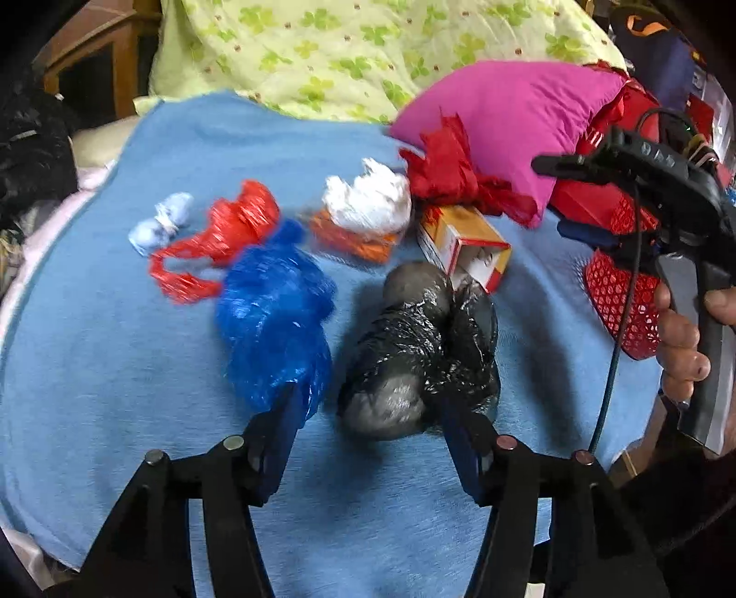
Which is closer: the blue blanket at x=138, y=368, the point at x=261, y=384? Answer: point at x=261, y=384
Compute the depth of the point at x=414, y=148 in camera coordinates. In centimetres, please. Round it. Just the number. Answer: 45
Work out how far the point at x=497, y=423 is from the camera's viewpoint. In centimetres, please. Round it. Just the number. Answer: 16
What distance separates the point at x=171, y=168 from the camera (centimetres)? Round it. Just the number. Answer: 32
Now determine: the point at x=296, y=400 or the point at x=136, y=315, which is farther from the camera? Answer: point at x=136, y=315
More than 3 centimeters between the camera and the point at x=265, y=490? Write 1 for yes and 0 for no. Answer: 1
